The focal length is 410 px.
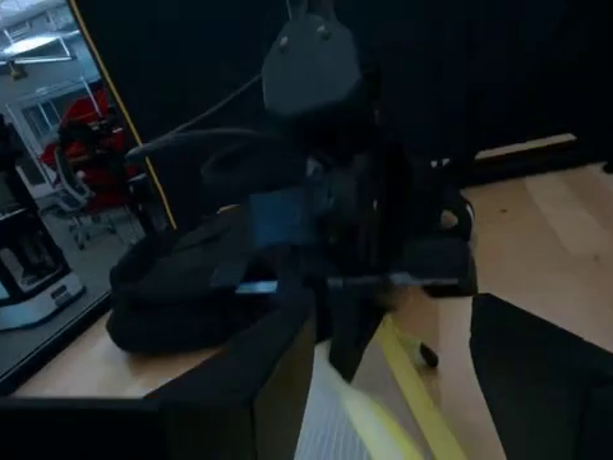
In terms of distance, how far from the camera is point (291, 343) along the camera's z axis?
0.075m

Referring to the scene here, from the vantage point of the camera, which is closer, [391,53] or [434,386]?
[434,386]

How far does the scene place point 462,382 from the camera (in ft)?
0.961

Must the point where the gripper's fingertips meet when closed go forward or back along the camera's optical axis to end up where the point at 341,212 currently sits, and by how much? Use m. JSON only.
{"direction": "forward", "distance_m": 0.136}

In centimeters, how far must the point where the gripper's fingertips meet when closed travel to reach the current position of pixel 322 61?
18.8

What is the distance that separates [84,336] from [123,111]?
45.08 inches

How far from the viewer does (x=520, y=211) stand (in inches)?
19.92

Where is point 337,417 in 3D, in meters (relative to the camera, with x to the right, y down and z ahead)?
(0.024, 0.140, 0.305)

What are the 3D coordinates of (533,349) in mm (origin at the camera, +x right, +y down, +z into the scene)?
(39, 20, 67)

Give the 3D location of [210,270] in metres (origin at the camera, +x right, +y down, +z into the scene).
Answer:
(-0.104, 0.044, 0.464)

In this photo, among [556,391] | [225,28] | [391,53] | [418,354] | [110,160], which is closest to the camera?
[556,391]

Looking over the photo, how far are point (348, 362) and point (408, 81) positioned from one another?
741 millimetres

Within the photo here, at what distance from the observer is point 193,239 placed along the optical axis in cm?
58.2

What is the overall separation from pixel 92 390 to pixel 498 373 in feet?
1.545

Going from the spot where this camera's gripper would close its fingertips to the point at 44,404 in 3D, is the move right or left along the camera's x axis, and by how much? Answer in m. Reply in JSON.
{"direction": "left", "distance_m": 0.042}

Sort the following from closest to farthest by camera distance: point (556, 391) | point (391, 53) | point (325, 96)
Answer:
point (556, 391), point (325, 96), point (391, 53)

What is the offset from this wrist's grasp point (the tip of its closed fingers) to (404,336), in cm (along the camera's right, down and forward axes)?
(6.7, 7.5, 25.4)

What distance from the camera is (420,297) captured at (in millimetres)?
407

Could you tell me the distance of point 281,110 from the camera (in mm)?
247

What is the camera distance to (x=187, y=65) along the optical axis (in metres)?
1.315

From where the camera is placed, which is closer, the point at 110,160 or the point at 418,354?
the point at 418,354

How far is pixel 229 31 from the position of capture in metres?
1.196

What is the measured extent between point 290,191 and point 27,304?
3.606m

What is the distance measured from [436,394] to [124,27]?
4.770ft

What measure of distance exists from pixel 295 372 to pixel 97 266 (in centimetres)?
432.0

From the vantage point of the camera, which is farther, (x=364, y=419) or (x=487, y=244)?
(x=487, y=244)

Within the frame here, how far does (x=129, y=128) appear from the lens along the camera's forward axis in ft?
5.084
